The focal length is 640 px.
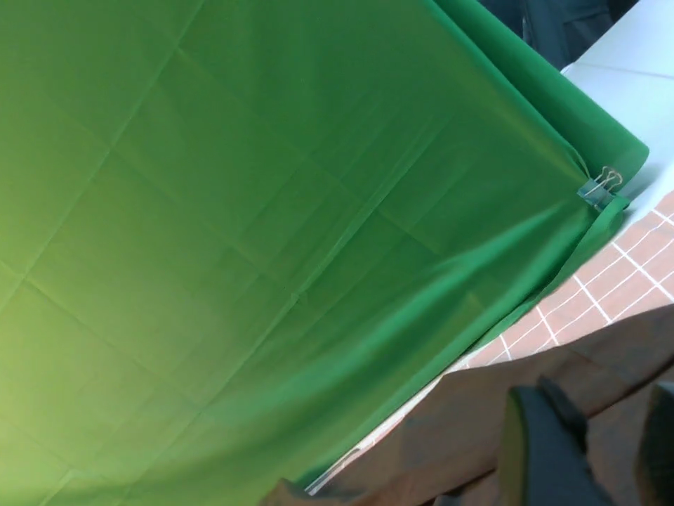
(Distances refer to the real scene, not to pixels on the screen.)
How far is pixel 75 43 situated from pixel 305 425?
505 mm

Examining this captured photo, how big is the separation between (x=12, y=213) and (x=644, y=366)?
2.121ft

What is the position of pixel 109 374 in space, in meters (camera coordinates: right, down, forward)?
(-0.279, 0.150, 0.792)

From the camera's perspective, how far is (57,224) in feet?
2.365

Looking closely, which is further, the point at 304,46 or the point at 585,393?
the point at 304,46

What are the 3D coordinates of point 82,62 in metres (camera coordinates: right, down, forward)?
(-0.259, -0.193, 0.665)

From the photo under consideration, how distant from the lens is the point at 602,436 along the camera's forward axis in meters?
0.430

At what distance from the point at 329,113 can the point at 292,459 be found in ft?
1.437

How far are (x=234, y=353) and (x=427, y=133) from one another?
0.352 meters

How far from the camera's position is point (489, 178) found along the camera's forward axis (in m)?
0.667

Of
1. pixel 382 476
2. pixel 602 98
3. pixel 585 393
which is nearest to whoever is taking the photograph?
pixel 585 393

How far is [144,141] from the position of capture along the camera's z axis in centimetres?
69.2

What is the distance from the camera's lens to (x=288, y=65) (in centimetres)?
65.5

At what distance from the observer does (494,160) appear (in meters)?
0.658

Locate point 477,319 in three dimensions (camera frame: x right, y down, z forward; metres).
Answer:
(0.155, 0.073, 0.697)

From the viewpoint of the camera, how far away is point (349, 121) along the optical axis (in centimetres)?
67.0

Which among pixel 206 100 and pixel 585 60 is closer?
pixel 206 100

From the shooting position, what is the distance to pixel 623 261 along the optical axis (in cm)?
57.2

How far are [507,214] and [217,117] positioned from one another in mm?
323

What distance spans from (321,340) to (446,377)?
0.586ft

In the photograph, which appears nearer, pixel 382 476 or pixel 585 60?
pixel 382 476

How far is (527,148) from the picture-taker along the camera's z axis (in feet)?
2.104

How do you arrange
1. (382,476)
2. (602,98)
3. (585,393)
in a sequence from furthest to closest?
(602,98) → (382,476) → (585,393)
